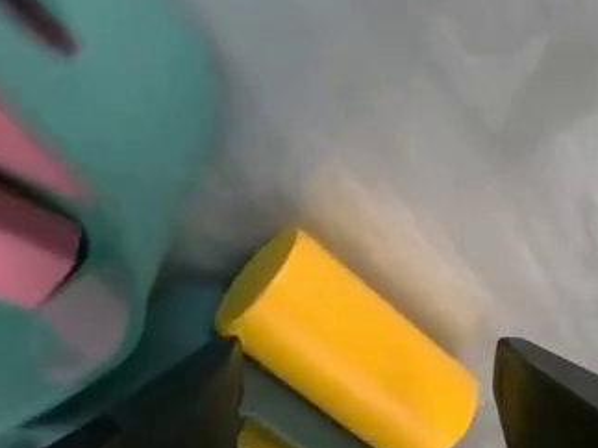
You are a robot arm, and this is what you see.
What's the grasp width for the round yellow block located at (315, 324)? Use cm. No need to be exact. roughly 3cm
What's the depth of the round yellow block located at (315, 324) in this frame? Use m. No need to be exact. roughly 0.13m
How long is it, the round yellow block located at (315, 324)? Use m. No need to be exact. roughly 0.07m
